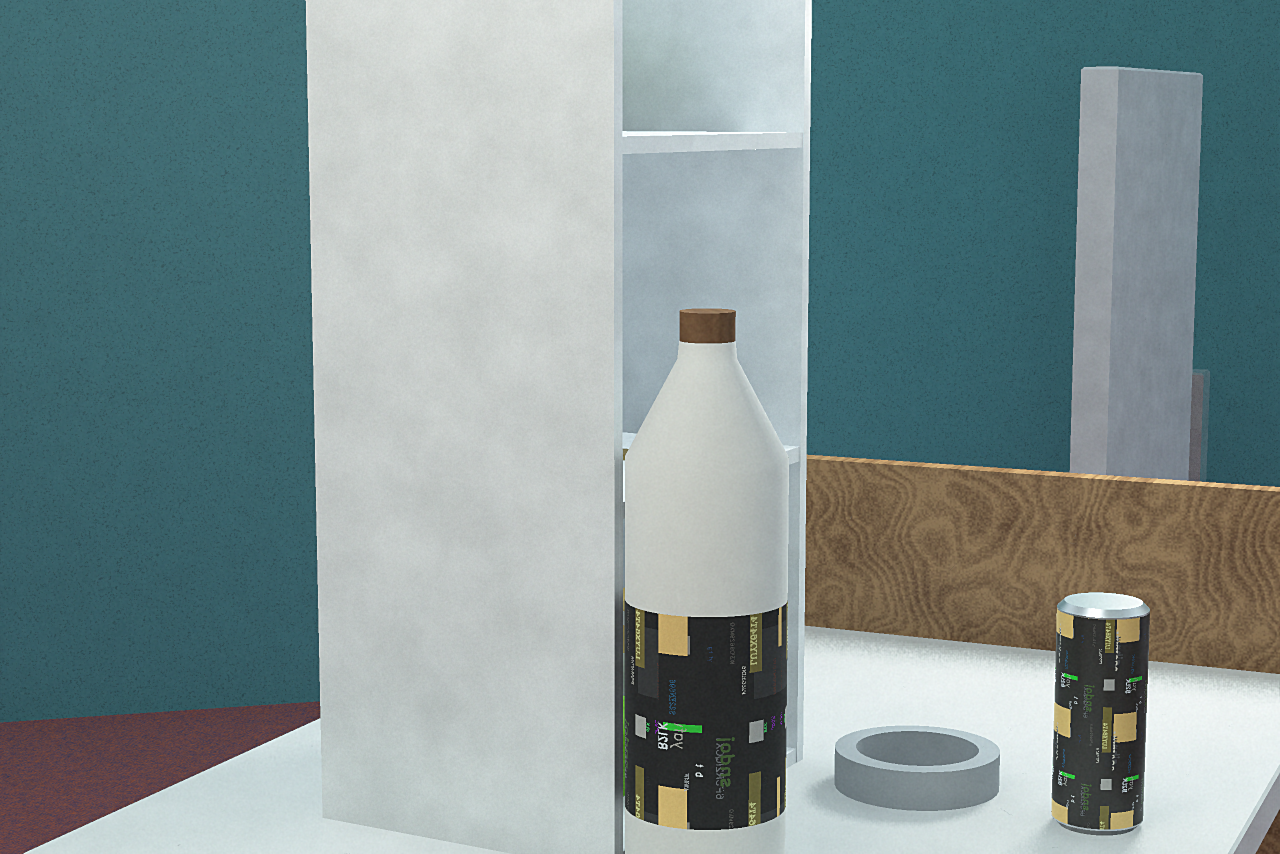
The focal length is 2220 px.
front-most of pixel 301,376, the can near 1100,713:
The can near 1100,713.
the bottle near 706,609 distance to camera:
115 cm.
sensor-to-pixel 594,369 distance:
119 cm.
